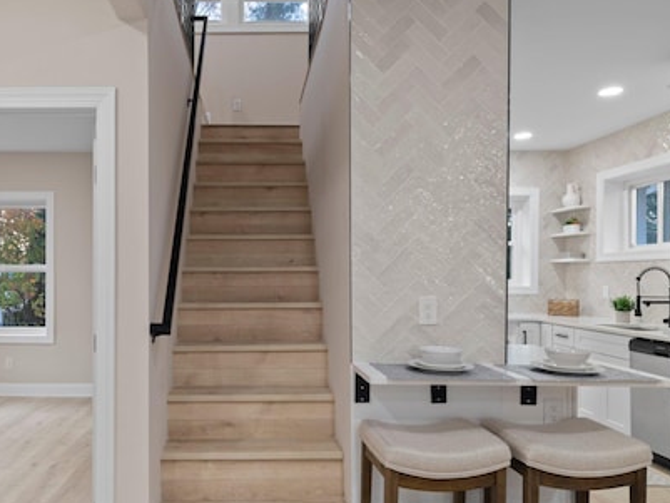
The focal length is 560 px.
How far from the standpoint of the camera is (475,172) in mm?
2460

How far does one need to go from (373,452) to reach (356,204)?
992 millimetres

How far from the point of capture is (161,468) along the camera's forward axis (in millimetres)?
2484

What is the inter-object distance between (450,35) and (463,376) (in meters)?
1.40

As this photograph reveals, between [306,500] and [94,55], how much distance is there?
2.15m

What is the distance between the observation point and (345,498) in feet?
8.26

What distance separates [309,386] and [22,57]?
6.78 ft

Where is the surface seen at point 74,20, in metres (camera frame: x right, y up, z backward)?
(-1.08, 0.95, -2.28)

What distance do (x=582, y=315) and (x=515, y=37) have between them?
3.19 meters

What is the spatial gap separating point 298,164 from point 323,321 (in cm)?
157

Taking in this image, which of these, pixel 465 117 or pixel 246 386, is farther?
pixel 246 386

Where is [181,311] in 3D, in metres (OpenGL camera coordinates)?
(-0.90, -0.35, -3.22)

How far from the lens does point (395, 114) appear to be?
2429 millimetres

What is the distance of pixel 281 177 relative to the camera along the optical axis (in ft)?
14.3

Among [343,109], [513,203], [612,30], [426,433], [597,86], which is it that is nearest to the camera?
[426,433]

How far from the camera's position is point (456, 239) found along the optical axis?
2.44 m

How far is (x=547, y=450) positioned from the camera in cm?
204

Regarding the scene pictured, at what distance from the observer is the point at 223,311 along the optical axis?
3.26 metres

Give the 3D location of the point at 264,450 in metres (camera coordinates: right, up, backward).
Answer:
(-0.33, -0.93, -2.57)

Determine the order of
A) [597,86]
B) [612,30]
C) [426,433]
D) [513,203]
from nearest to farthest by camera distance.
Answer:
1. [426,433]
2. [612,30]
3. [597,86]
4. [513,203]

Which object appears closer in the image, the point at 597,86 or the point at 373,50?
the point at 373,50

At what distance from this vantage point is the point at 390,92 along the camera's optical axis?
2432mm
